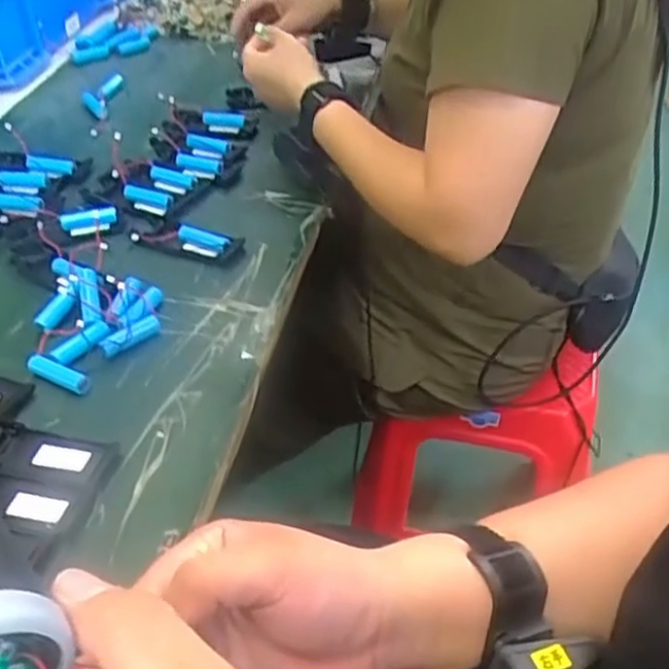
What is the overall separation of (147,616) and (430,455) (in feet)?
3.613

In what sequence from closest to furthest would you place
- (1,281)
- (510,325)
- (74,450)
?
(74,450)
(1,281)
(510,325)

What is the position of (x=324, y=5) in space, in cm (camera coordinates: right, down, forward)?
(-0.8, -36.9, 88.2)

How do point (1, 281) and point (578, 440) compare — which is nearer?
point (1, 281)

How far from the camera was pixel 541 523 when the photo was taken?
1.315 ft

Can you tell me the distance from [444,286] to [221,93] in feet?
1.203

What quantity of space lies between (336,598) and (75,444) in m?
0.279

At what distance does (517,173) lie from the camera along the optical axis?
642mm

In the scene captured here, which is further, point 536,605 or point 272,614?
point 536,605

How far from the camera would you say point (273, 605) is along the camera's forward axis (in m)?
0.288

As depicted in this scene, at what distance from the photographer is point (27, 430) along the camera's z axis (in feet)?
1.684

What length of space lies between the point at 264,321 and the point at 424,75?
0.911 ft

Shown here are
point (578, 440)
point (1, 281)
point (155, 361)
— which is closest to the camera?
point (155, 361)

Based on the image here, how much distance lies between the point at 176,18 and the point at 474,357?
64.9 centimetres

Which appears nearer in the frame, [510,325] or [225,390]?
[225,390]

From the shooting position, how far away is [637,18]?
0.620m

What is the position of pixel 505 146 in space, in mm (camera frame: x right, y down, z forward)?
(145, -156, 621)

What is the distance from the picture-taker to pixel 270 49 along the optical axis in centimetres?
75.6

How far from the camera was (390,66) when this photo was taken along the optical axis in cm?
76.3

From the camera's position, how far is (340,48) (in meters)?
0.955

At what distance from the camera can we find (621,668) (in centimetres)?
30.1

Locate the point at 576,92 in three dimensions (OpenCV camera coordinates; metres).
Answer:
(0.202, -0.198, 0.615)

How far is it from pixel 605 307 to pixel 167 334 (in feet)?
1.662
